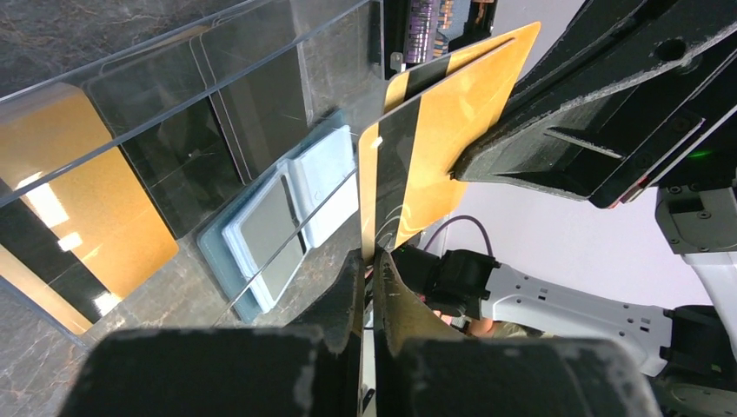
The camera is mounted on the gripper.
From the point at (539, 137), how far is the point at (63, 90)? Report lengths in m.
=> 0.176 m.
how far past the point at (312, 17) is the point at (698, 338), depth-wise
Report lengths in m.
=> 0.132 m.
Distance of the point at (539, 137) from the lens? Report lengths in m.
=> 0.138 m.
